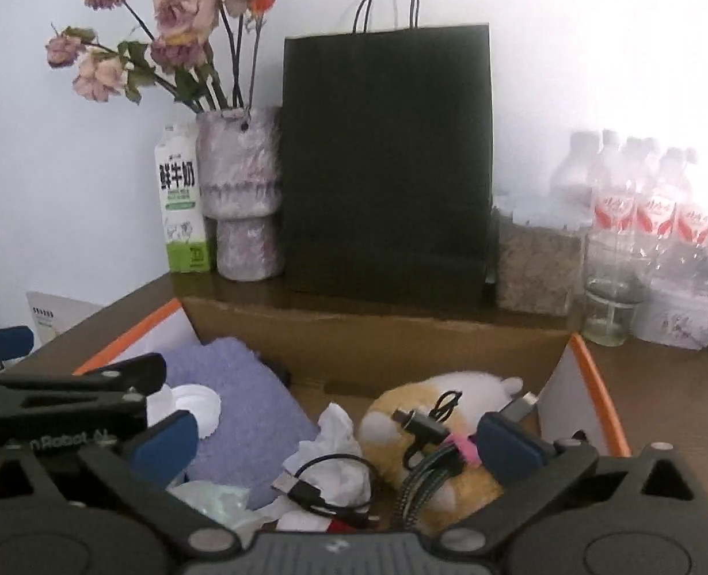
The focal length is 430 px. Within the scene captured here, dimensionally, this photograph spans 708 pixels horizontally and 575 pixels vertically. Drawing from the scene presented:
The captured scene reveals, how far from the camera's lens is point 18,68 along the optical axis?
0.742 m

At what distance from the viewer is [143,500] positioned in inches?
2.35

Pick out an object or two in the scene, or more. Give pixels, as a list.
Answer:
- black cable [309,496]
- plush toy [429,403]

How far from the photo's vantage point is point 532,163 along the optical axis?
1.698 ft

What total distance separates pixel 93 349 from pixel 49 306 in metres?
0.813

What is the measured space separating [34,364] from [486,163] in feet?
1.799

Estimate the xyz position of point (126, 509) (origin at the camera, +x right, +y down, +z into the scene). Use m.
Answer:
(-0.039, 0.038, 0.058)

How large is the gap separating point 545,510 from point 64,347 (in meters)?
0.519

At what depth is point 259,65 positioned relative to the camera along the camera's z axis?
57.7cm

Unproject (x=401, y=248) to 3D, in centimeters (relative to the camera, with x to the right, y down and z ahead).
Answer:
(5.5, -4.5, 49.6)

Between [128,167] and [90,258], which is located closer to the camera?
[128,167]

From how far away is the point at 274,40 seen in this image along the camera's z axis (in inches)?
21.77

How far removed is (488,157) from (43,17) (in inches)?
41.12

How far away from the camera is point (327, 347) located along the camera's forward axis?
1.100 ft

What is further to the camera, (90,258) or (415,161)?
(90,258)

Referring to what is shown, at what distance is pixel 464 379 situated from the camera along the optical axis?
0.274 m

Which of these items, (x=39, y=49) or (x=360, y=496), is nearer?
(x=360, y=496)

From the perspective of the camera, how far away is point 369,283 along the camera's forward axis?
0.524 metres
